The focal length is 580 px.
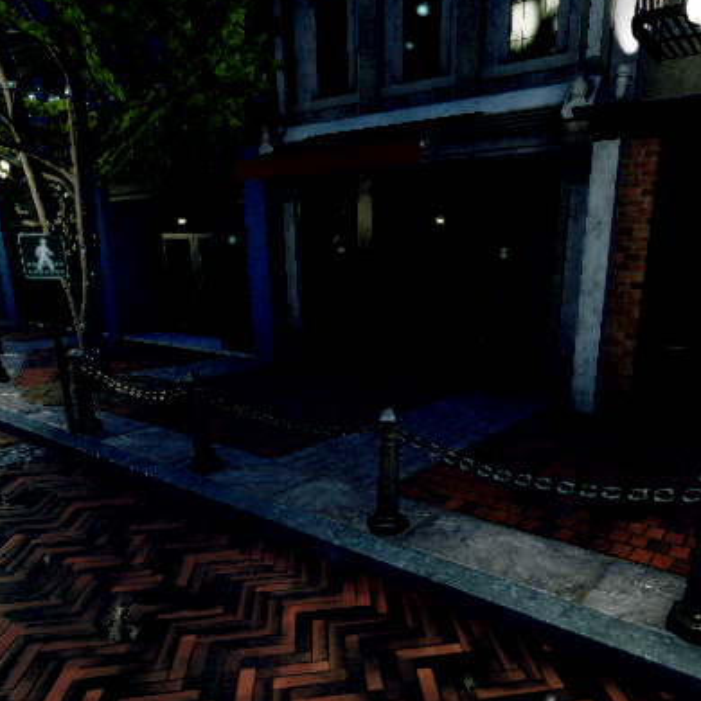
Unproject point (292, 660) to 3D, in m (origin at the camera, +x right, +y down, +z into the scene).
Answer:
(-0.29, 1.57, 2.76)

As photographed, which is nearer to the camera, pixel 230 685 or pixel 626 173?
pixel 230 685

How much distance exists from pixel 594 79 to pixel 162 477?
611cm

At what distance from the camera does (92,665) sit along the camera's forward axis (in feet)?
9.28

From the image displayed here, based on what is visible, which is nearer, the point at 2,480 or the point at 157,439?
the point at 2,480

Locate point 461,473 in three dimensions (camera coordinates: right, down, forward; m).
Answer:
(0.99, 1.11, 4.91)

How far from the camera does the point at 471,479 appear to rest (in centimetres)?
478

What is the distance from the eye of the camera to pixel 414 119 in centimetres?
813

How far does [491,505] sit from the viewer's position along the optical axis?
4223 millimetres

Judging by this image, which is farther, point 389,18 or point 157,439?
point 389,18

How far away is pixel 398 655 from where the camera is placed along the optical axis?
9.00 feet

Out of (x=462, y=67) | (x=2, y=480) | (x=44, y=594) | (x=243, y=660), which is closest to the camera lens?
(x=243, y=660)

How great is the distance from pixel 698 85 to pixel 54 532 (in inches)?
294

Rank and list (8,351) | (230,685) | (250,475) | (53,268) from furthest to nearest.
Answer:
(8,351) → (53,268) → (250,475) → (230,685)

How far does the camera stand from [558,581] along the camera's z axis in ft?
10.1

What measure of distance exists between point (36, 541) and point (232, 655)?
6.95 ft

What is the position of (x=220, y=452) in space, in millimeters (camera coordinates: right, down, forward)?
(-1226, 1019, 5645)

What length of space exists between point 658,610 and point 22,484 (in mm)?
5227

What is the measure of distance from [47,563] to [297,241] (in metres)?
7.09

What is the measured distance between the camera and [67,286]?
8.29 metres

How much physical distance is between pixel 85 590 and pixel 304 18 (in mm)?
8929

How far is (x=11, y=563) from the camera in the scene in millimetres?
3919

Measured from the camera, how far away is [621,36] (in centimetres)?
659
